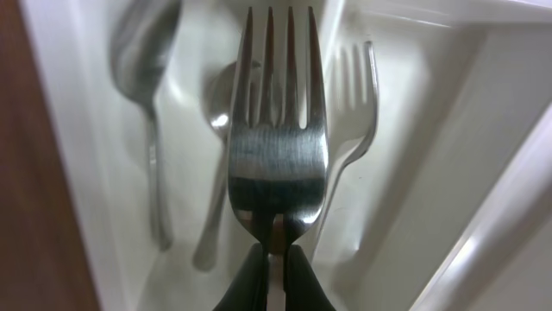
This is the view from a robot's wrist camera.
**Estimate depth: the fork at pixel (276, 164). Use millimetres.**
90

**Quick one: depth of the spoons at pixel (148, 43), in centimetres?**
15.3

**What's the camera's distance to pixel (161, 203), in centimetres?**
21.3

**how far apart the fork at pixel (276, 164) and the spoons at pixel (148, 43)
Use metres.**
0.114

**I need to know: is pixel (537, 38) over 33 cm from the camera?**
No

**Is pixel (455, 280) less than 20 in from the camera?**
Yes

